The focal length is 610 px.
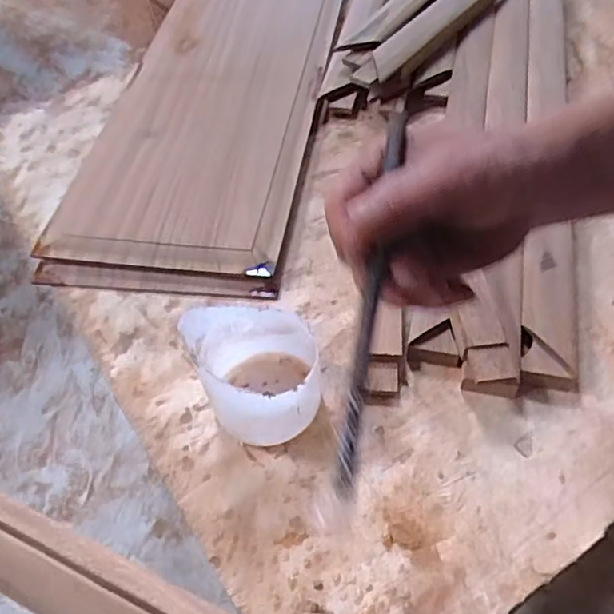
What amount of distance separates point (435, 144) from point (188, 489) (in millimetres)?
347

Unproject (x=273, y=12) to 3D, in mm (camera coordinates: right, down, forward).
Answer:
(-52, -464, 952)

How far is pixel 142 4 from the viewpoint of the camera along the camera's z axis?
2.233 metres

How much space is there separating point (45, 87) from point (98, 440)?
1.387m

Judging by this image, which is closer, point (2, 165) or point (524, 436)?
point (524, 436)

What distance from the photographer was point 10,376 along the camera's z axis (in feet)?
4.626

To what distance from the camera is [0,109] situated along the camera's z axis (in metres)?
2.015

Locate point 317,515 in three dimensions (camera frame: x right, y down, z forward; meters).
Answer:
(0.009, 0.164, 0.477)

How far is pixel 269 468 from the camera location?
1.651 ft

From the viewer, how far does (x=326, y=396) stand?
539 millimetres

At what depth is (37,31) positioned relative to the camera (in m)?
2.215

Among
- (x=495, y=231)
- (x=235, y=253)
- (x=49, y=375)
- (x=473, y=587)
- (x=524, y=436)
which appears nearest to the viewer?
(x=495, y=231)

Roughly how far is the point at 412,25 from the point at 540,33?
0.629 ft

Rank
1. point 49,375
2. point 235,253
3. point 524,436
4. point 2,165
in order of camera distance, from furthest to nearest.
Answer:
point 49,375, point 2,165, point 235,253, point 524,436

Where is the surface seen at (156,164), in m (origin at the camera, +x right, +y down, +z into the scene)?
(-0.182, -0.172, 0.730)

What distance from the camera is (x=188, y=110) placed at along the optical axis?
784 millimetres

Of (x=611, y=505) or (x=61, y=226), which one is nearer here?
(x=611, y=505)

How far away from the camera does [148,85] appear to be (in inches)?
31.90

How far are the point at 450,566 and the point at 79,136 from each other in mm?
673

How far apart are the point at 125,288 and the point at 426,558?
15.36 inches

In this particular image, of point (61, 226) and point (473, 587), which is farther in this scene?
point (61, 226)

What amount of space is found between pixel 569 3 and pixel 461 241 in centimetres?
77.7

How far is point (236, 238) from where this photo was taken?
0.638m
